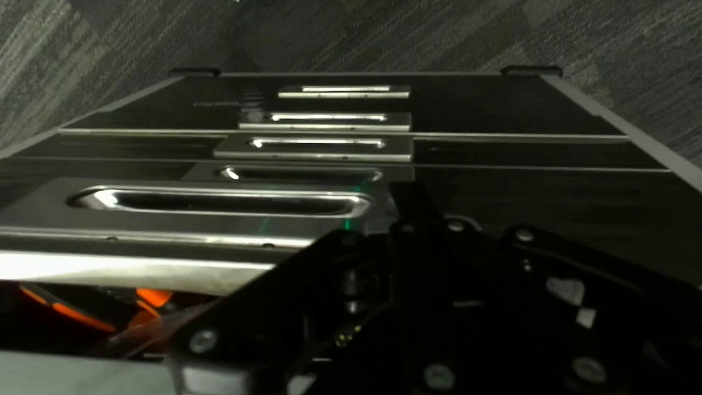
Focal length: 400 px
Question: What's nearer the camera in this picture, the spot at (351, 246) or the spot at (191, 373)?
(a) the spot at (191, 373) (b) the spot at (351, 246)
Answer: a

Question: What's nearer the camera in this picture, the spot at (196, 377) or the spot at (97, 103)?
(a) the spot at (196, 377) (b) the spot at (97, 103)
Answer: a

